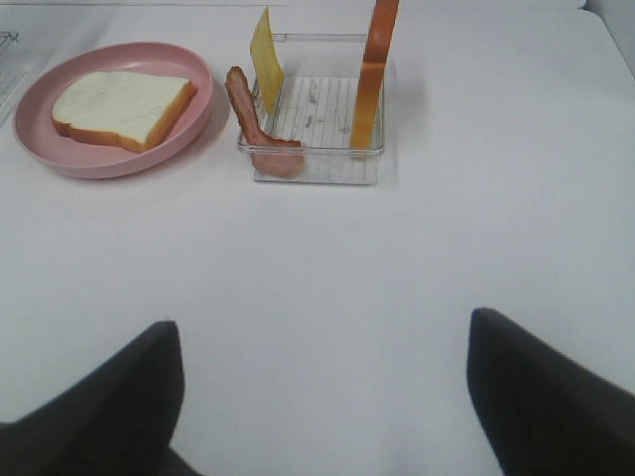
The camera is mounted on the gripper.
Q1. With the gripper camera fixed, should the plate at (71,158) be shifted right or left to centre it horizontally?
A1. Right.

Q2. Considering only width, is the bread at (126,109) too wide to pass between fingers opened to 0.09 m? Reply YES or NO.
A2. YES.

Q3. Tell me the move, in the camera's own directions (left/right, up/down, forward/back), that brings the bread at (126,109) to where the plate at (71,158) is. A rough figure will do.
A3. 0.05 m to the left, 0.05 m down and 0.01 m back.

